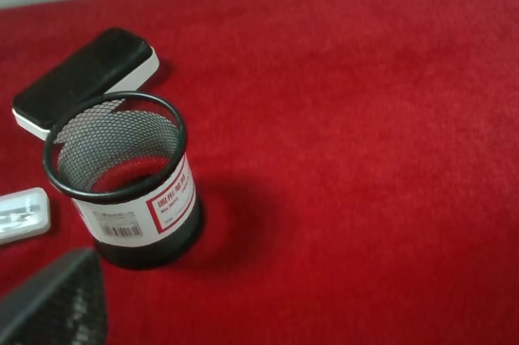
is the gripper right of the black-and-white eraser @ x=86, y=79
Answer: yes
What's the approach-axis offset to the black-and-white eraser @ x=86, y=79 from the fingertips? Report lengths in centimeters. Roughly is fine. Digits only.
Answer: 38
